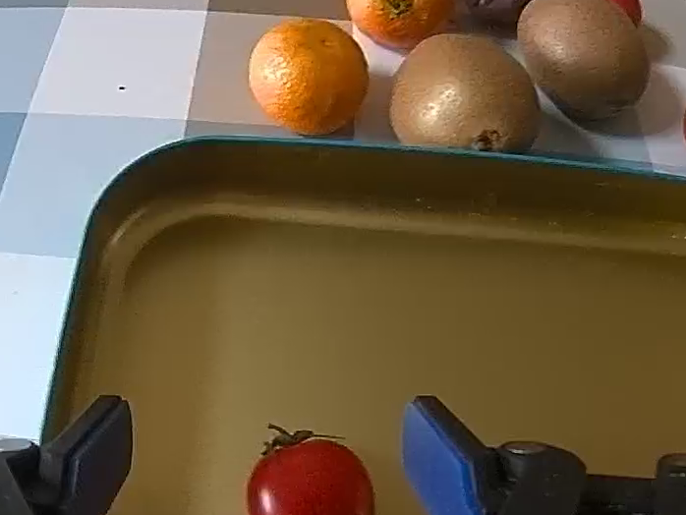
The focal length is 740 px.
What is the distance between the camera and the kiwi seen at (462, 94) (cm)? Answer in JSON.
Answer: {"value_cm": 22.8}
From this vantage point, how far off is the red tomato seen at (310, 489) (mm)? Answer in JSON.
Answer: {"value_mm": 175}
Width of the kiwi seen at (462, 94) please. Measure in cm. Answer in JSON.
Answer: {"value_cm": 4.9}
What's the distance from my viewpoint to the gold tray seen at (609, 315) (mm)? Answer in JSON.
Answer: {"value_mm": 236}
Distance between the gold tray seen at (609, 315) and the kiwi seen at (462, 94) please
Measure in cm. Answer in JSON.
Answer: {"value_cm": 9.3}
